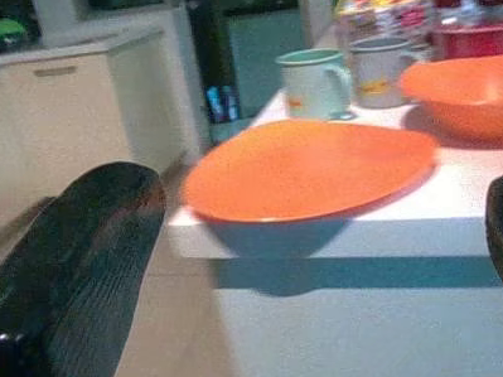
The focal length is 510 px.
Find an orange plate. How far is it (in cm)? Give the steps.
Position in the image: (305, 169)
Edges: (190, 170), (435, 170)
Span in pixels = 435 − 190 = 245 px
Real span ≈ 22.8 cm
Depth = focal length × real span ÷ span in pixels = 510 × 22.8 ÷ 245 = 47.5 cm
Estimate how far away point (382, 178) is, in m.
0.43
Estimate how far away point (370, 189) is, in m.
0.41
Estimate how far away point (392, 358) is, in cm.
44.8
